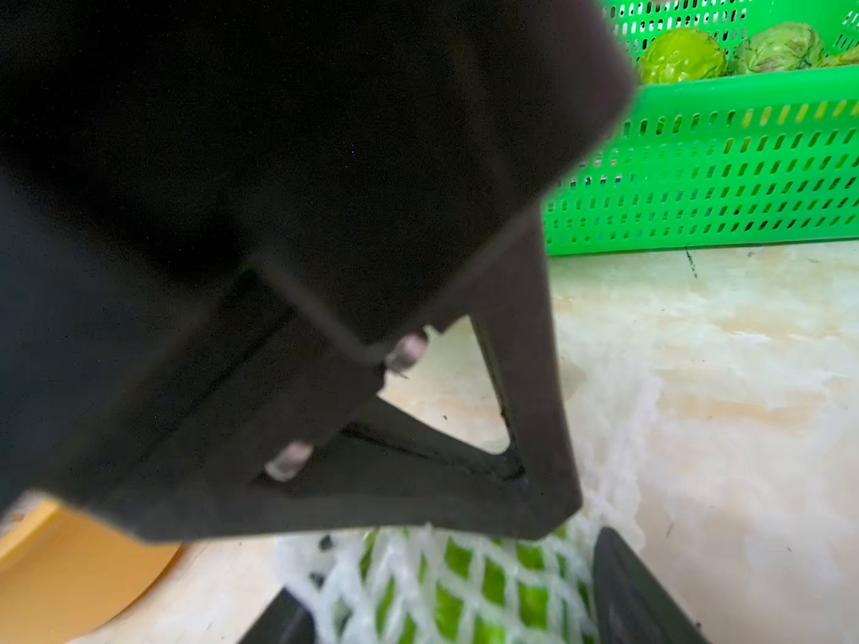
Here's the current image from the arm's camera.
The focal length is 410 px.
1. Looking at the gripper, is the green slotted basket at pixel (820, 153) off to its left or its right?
right
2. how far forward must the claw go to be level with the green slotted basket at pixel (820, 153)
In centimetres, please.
14.3
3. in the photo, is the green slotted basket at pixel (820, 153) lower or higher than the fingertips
higher
